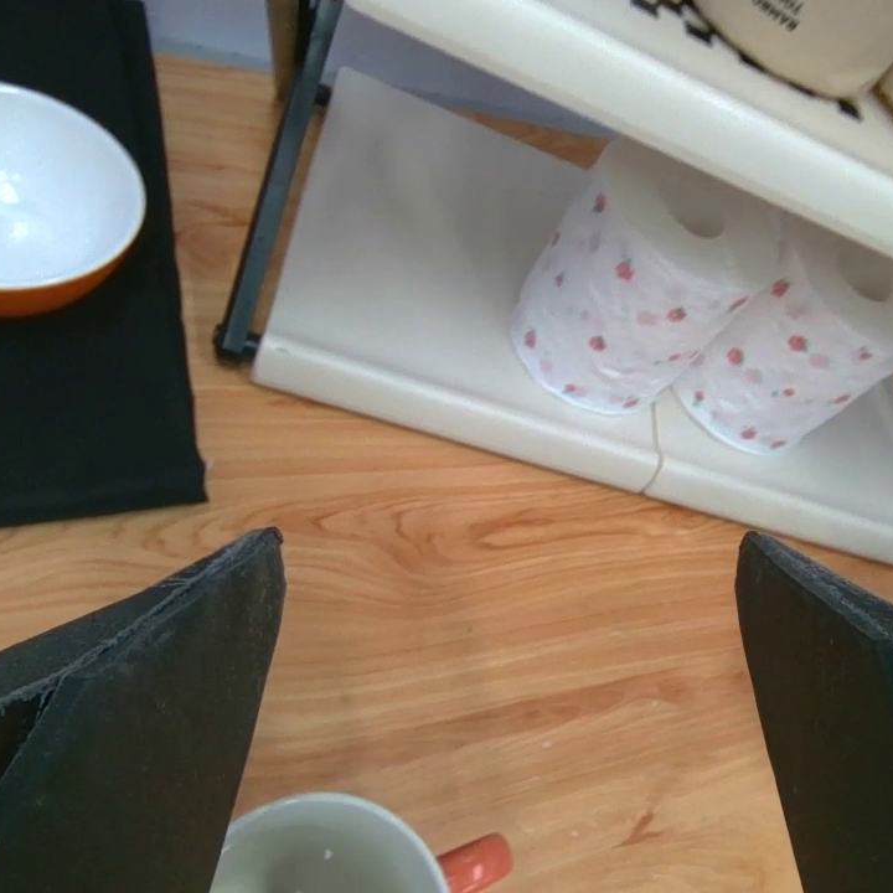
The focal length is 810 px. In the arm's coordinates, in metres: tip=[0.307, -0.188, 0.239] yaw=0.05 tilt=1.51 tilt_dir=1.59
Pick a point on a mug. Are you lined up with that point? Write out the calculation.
Mug: pixel (323, 841)
Going straight down, the gripper lands at: (276, 805)
Error right in the picture ≈ 0.006 m
Error up in the picture ≈ -0.023 m
Picture right, in the arm's axes = (cos(yaw), sin(yaw)) = (cos(0.05), sin(0.05)) = (0.999, 0.050)
Picture up, in the arm's axes = (-sin(yaw), cos(yaw)) = (-0.050, 0.999)
Move = error right · picture right + error up · picture up = 0.006 · (0.999, 0.050) + (-0.023) · (-0.050, 0.999) = (0.007, -0.023) m
New position = tip + move = (0.307, -0.188) + (0.007, -0.023) = (0.314, -0.211) m
Distance to move = √(0.007² + (-0.023)²) = 0.024 m
Lined up (within 0.02 m)? 0.024 ≥ 0.02, so no
